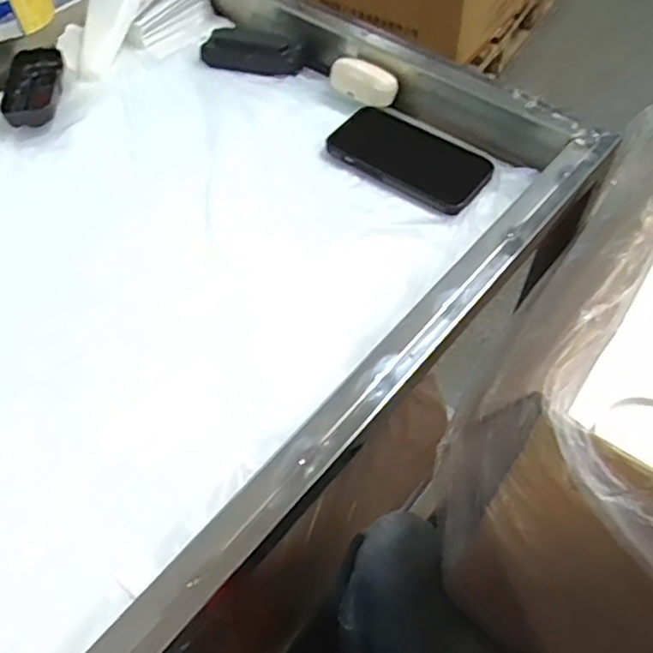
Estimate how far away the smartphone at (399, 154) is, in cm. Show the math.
Edge pixels: (336, 128), (478, 193)
Real span across the view ≈ 14.4 cm
Span in pixels = √((478 − 336)² + (193 − 128)²) = 156 px
Focal length ≈ 630 px
Depth = focal length × real span / span in pixels = 630 × 14.4 / 156 = 58.2 cm
